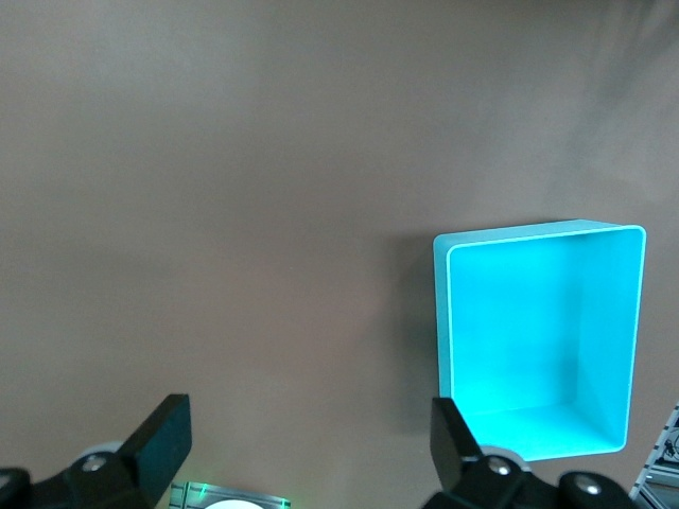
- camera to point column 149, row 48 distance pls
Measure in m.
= 0.502
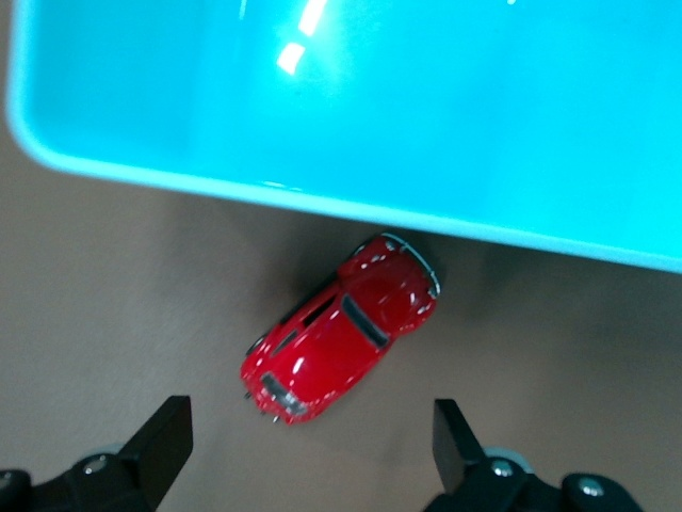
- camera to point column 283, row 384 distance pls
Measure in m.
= 0.192
